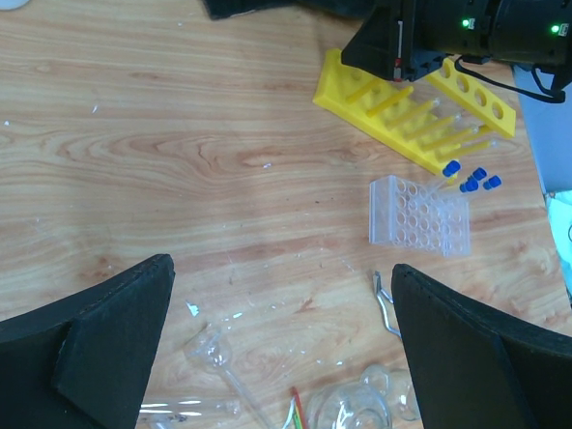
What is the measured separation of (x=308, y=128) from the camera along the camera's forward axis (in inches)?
16.84

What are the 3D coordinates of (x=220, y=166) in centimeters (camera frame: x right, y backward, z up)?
(-6.3, -36.7, 4.6)

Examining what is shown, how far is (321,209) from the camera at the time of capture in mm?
416

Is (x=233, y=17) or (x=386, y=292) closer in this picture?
(x=233, y=17)

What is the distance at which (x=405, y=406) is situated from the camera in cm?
42.0

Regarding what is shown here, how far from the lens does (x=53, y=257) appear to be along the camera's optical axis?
11.21 inches

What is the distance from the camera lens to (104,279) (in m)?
0.299

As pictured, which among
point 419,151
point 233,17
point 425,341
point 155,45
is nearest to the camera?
point 425,341

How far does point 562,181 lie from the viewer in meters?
0.700

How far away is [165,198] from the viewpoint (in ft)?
1.100

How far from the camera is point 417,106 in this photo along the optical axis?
465mm

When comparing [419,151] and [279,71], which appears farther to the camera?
[419,151]

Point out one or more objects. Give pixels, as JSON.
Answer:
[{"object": "clear plastic rack", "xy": [418, 215]}, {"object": "blue-capped clear tubes", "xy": [470, 179]}]

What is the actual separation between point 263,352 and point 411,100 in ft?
1.184

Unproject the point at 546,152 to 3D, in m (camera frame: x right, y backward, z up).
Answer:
(0.497, -0.718, 0.119)

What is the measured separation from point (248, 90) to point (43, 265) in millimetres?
251

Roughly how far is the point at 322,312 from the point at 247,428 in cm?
12.9

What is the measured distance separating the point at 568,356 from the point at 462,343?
0.098ft
